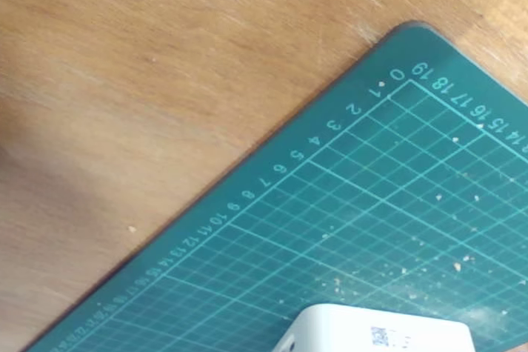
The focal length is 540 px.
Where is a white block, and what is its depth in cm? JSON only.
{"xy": [344, 339], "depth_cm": 37.7}
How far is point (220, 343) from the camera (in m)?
0.43
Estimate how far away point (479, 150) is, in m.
0.29
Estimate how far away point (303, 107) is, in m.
0.27
